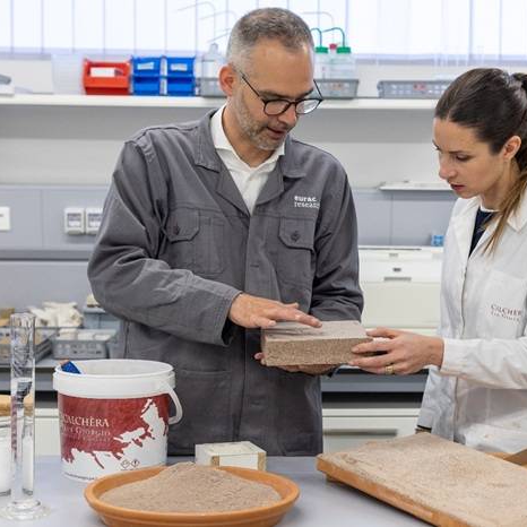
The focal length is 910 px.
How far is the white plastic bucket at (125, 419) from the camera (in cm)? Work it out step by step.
Endpoints: (58, 416), (182, 416)
Actual size ≈ 19.4 cm
Apparent size = 182 − 58 = 124 px
Depth = focal length × actual size ÷ apparent size = 910 × 19.4 ÷ 124 = 142.4 cm
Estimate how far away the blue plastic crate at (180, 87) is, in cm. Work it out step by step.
Endpoints: (166, 86), (195, 86)
Actual size ≈ 10.4 cm
Apparent size = 195 − 166 = 29 px
Depth = focal length × actual size ÷ apparent size = 910 × 10.4 ÷ 29 = 326.3 cm
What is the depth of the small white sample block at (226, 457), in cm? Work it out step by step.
Endpoints: (194, 450), (266, 457)
Actual size ≈ 11.7 cm
Apparent size = √((266 − 194)² + (457 − 450)²) = 72 px
Depth = focal length × actual size ÷ apparent size = 910 × 11.7 ÷ 72 = 147.9 cm
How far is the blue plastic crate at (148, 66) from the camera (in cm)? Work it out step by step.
Endpoints: (131, 66), (162, 66)
Actual size ≈ 10.7 cm
Apparent size = 162 − 131 = 31 px
Depth = focal length × actual size ÷ apparent size = 910 × 10.7 ÷ 31 = 314.1 cm
